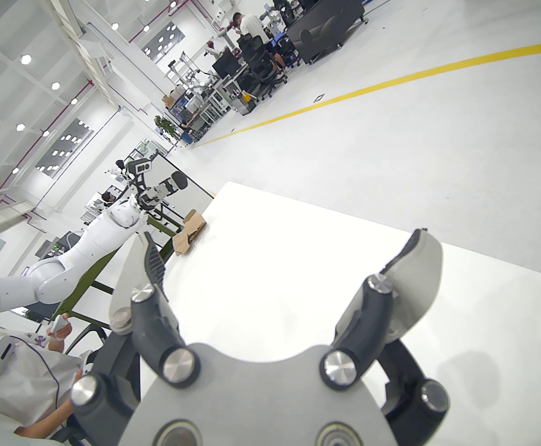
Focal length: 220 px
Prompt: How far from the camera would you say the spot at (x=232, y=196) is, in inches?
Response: 31.0in

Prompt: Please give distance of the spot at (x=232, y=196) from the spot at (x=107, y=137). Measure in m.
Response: 6.237m

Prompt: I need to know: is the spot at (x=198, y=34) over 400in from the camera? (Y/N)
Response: N

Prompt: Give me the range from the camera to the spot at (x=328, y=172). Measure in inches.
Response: 59.6in

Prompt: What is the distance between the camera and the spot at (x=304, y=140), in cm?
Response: 202.9cm

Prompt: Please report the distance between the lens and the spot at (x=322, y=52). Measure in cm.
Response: 305.7cm

